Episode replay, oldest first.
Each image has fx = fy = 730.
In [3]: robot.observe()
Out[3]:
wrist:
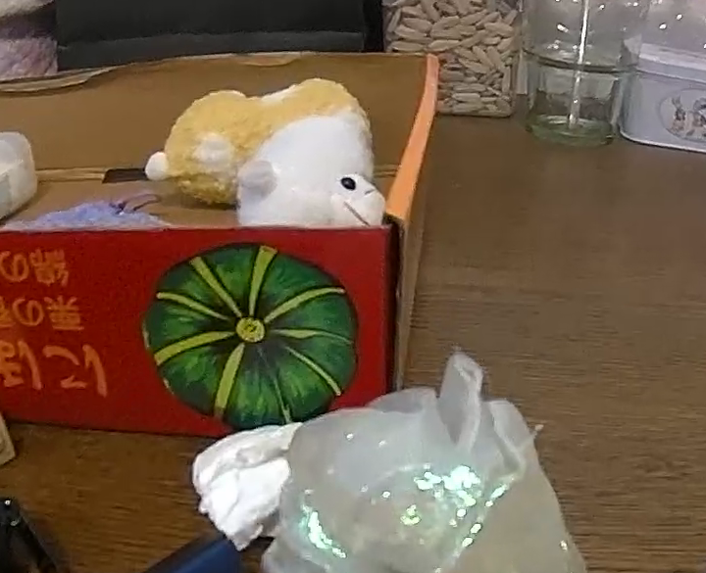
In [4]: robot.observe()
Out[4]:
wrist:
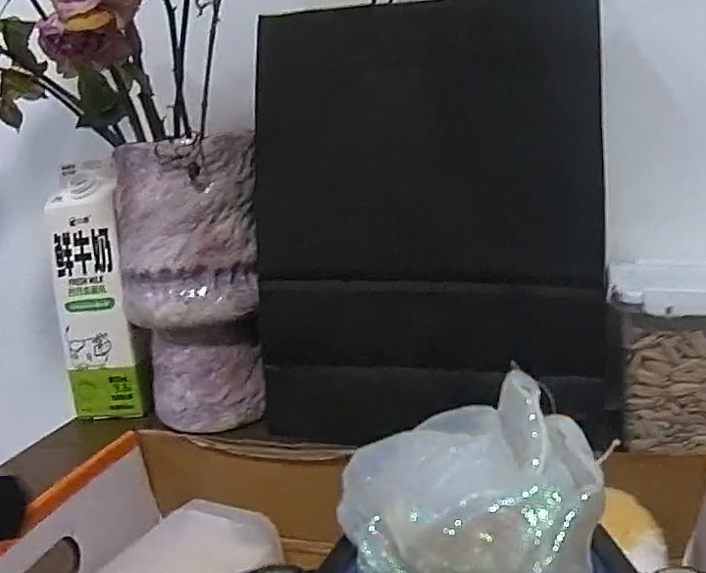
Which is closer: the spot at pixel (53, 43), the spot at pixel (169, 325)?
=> The spot at pixel (53, 43).
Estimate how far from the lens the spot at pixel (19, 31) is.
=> Roughly 22.3 inches.
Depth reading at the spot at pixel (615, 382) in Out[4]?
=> Roughly 19.4 inches.
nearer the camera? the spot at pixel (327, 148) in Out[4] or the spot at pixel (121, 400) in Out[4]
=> The spot at pixel (327, 148) in Out[4].
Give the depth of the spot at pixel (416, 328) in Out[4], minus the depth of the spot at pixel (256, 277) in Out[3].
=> 13.1 inches.
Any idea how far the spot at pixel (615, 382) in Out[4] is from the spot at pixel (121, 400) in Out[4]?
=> Roughly 17.2 inches.
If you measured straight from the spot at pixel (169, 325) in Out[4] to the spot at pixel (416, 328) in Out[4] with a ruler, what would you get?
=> Roughly 7.9 inches.
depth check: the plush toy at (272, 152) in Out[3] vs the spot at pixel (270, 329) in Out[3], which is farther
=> The plush toy at (272, 152) in Out[3].
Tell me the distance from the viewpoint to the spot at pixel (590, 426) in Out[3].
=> Roughly 8.6 inches.
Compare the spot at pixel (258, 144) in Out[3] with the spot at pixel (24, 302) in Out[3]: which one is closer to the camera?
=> The spot at pixel (24, 302) in Out[3].
